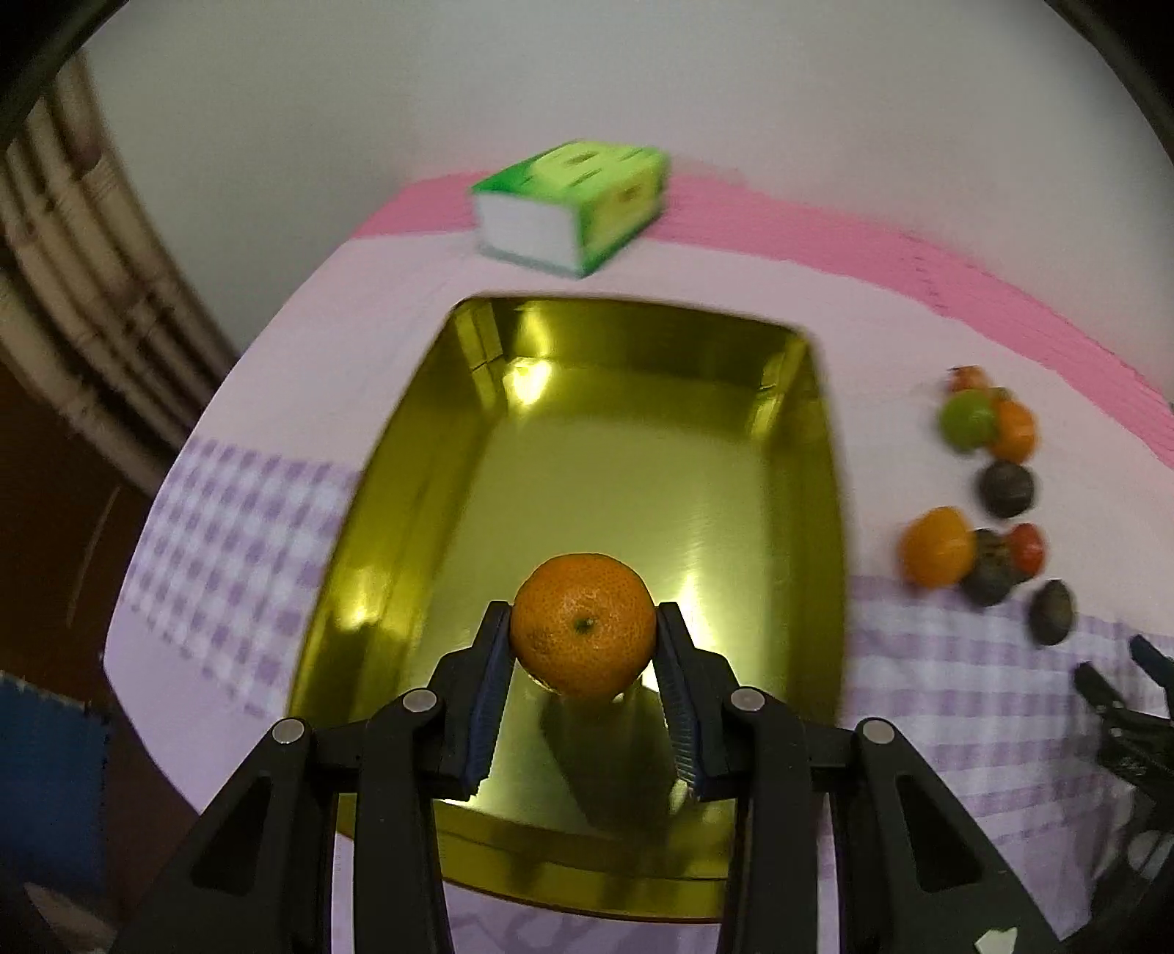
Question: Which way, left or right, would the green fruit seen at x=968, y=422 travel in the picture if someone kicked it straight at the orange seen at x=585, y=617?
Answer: left

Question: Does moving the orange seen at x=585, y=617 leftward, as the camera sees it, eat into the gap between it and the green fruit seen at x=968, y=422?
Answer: no

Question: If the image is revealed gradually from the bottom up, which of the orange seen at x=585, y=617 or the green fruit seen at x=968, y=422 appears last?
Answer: the green fruit

